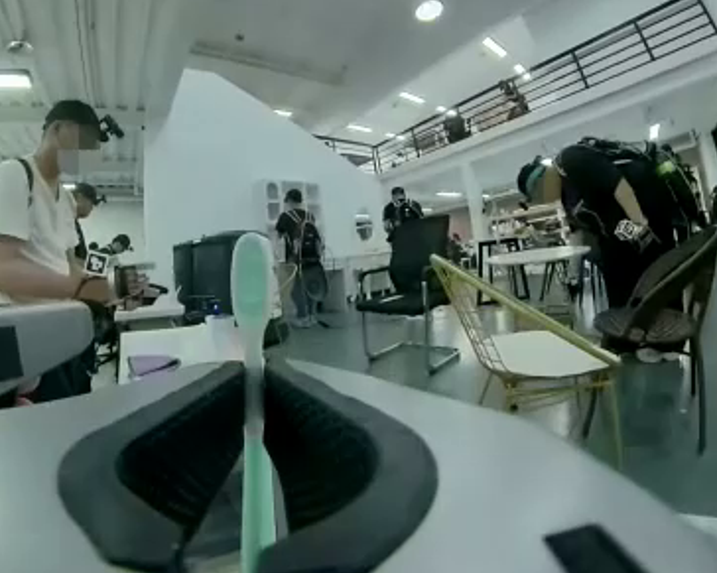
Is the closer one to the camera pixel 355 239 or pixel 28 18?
pixel 28 18

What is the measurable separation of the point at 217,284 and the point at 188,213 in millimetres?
972

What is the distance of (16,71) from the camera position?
2.570 ft

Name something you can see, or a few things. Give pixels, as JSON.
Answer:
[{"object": "mint-green plastic toothbrush", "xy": [249, 444]}]

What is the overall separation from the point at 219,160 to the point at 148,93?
1174 mm

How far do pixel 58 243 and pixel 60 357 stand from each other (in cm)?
94.4

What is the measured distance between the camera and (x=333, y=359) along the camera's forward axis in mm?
2179

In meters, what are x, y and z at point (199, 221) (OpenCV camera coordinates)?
(-1.611, -0.632, 2.719)

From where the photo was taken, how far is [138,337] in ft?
3.33

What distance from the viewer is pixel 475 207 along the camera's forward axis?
546.9cm

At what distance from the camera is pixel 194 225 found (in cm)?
266.1

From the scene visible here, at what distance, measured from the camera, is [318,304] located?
3564 mm

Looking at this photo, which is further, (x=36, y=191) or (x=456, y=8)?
(x=456, y=8)

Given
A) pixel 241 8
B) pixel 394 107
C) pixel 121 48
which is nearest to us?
pixel 121 48

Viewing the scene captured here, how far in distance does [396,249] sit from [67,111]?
2049mm

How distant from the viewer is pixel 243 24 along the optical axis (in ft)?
12.39

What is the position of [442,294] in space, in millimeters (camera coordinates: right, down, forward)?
(507, 55, 1906)

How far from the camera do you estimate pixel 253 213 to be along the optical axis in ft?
10.78
